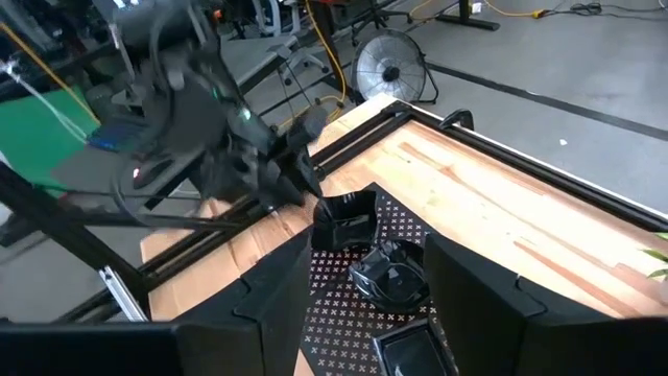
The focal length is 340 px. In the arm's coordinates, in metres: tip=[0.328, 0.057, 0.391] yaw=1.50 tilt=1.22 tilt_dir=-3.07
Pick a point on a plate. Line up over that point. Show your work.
Plate: pixel (344, 213)
Spot straight below the gripper: below the picture
Gap right in the picture ≈ -0.099 m
Gap up in the picture ≈ 0.271 m
Picture right, in the arm's axes = (cos(yaw), sin(yaw)) = (cos(1.50), sin(1.50)) = (0.071, 0.997)
Picture up, in the arm's axes = (-sin(yaw), cos(yaw)) = (-0.997, 0.071)
Move = gap right × picture right + gap up × picture up = -0.099 × (0.071, 0.997) + 0.271 × (-0.997, 0.071) = (-0.277, -0.079) m
Goal = tip + move = (0.328, 0.057) + (-0.277, -0.079) = (0.051, -0.022) m
Distance to move = √((-0.277)² + (-0.079)²) = 0.288 m
Already lined up (within 0.02 m)? 0.288 ≥ 0.02, so no
